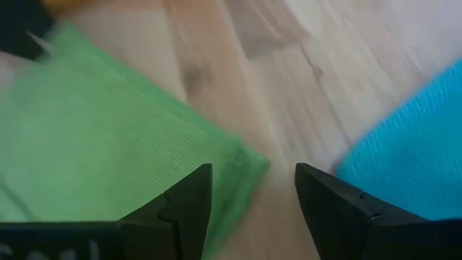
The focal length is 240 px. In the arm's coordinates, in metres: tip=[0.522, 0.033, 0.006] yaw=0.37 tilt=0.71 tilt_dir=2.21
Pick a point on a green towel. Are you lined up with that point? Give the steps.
Green towel: pixel (103, 141)
Spot straight below the gripper: (258, 175)
Offset right in the picture ≈ -0.098 m
Offset up in the picture ≈ 0.024 m
Picture right, in the arm's axes = (cos(yaw), sin(yaw)) = (cos(0.37), sin(0.37)) = (0.932, 0.362)
Picture up, in the arm's axes = (-sin(yaw), cos(yaw)) = (-0.362, 0.932)
Move = offset right · picture right + offset up · picture up = -0.098 · (0.932, 0.362) + 0.024 · (-0.362, 0.932) = (-0.100, -0.013) m
Target = tip + move = (0.522, 0.033) + (-0.100, -0.013) = (0.422, 0.020) m
Distance to move = √((-0.100)² + (-0.013)²) = 0.101 m
Lined up (within 0.02 m)? 0.101 ≥ 0.02, so no
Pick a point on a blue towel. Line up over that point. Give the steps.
Blue towel: pixel (401, 165)
Spot straight below the gripper: (258, 175)
Offset right in the picture ≈ 0.064 m
Offset up in the picture ≈ 0.002 m
Picture right, in the arm's axes = (cos(yaw), sin(yaw)) = (cos(0.37), sin(0.37)) = (0.932, 0.362)
Picture up, in the arm's axes = (-sin(yaw), cos(yaw)) = (-0.362, 0.932)
Move = offset right · picture right + offset up · picture up = 0.064 · (0.932, 0.362) + 0.002 · (-0.362, 0.932) = (0.059, 0.025) m
Target = tip + move = (0.522, 0.033) + (0.059, 0.025) = (0.581, 0.058) m
Distance to move = √(0.059² + 0.025²) = 0.064 m
Lined up to begin with (within 0.02 m)? 0.064 ≥ 0.02, so no
